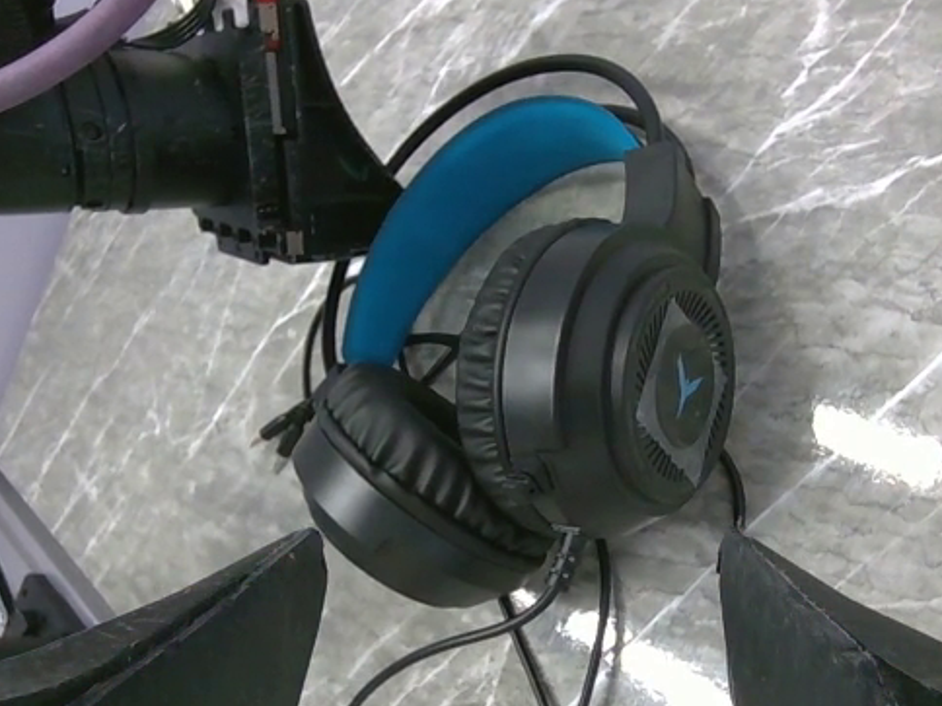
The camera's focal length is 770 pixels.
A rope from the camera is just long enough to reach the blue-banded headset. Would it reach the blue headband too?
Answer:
no
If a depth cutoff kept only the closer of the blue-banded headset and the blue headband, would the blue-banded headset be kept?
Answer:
yes
